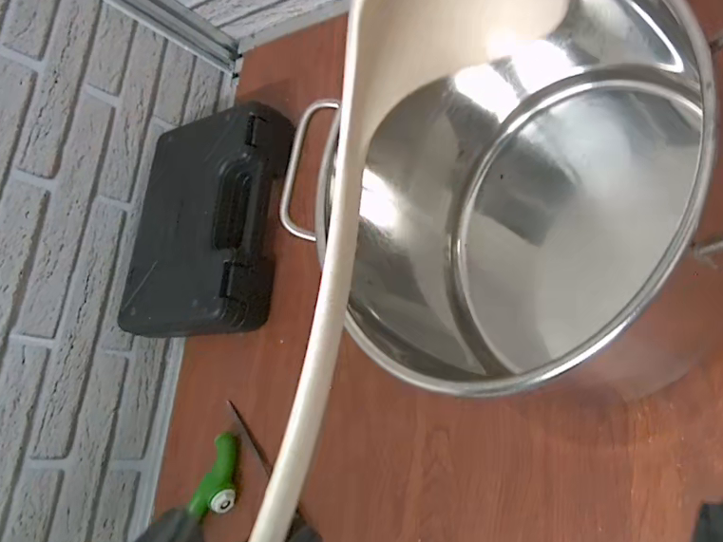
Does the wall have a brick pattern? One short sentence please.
Yes, the wall has a brick pattern.
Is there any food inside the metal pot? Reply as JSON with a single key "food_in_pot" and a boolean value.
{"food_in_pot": false}
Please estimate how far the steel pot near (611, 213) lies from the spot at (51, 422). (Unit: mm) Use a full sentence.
The direct distance between the steel pot near (611, 213) and the spot at (51, 422) works out to 646 millimetres.
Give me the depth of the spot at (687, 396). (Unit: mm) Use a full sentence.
The picture puts the spot at (687, 396) at a depth of 413 millimetres.
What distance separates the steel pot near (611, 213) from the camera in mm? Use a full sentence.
Measured from the camera, the steel pot near (611, 213) is 468 millimetres away.
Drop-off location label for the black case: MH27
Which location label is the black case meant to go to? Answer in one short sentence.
The black case should go to MH27.
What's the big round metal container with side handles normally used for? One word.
Cooking
